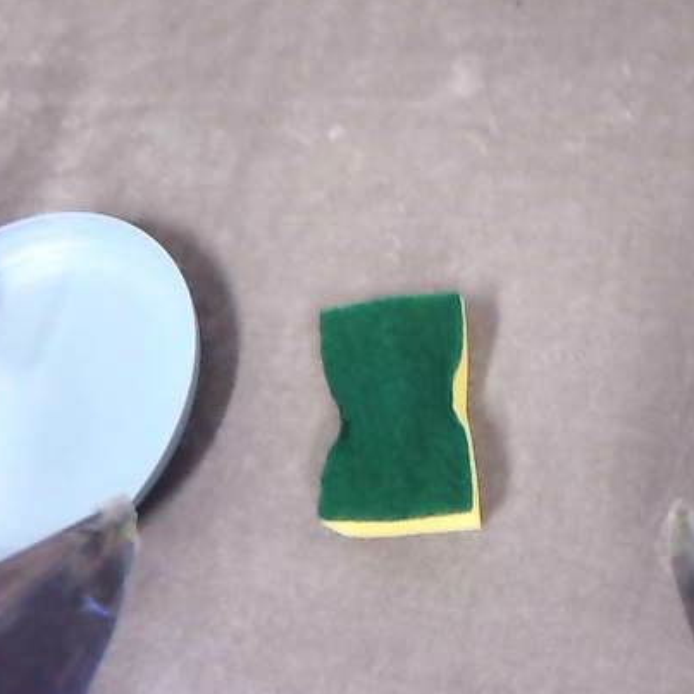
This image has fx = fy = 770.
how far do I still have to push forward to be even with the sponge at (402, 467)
~0.170 m
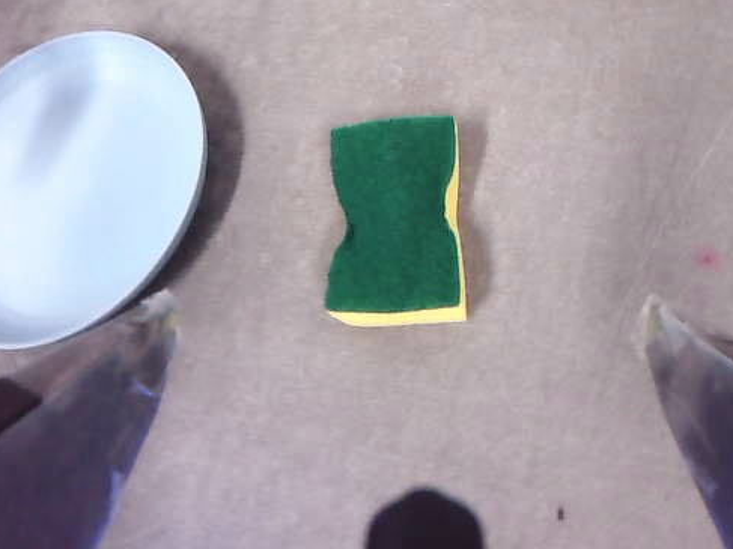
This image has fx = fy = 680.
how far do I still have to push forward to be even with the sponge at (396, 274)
~0.168 m
